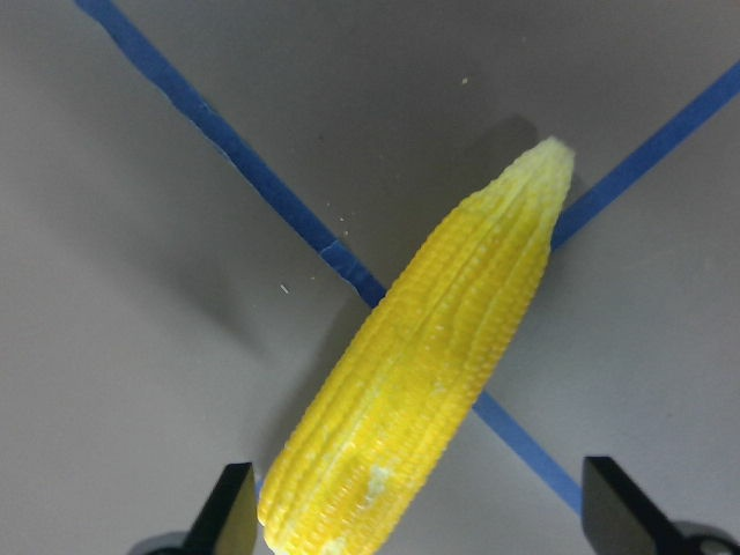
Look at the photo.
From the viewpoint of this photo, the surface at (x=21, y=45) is 8 in away.
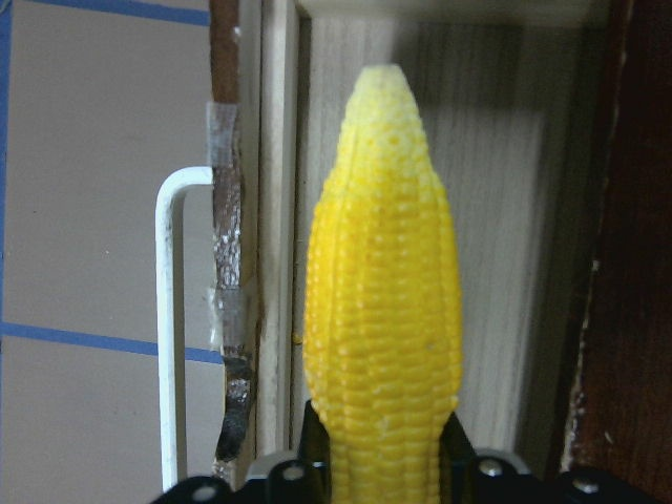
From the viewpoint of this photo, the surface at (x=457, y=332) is 5 in away.
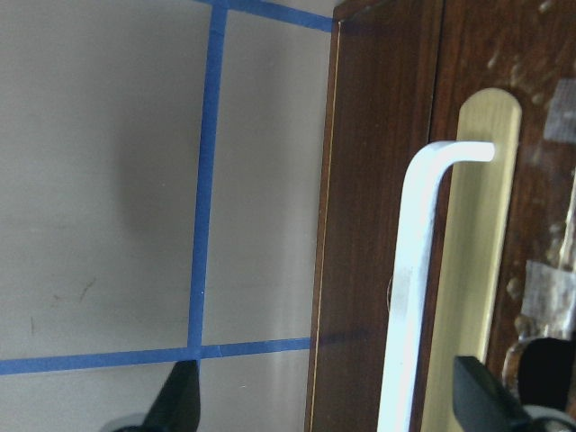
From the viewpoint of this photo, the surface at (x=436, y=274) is 7 in away.
